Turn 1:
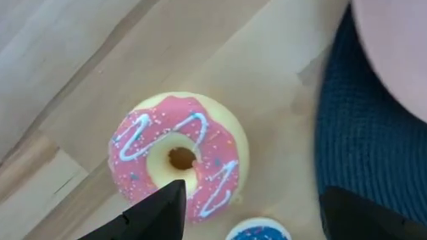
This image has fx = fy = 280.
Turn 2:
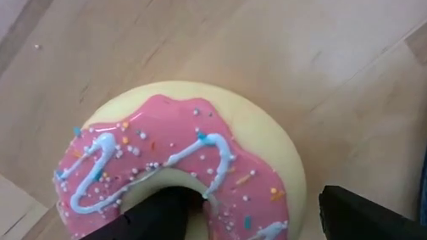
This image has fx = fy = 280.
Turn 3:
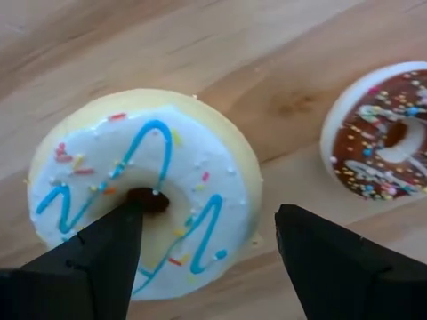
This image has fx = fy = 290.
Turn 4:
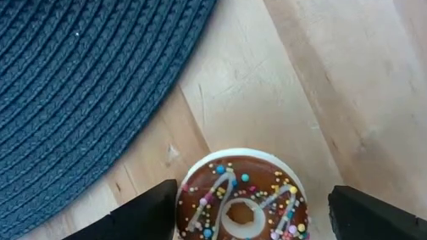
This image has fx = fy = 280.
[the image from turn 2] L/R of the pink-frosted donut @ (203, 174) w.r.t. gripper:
Left.
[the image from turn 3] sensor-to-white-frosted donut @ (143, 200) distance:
10 cm.
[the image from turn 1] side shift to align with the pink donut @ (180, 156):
Left by 4 cm.
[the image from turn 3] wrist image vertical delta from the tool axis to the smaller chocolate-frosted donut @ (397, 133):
Up by 3 cm.
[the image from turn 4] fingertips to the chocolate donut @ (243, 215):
Left by 1 cm; down by 0 cm; back by 1 cm.
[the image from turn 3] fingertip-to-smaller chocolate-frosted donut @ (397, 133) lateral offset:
Right by 7 cm.
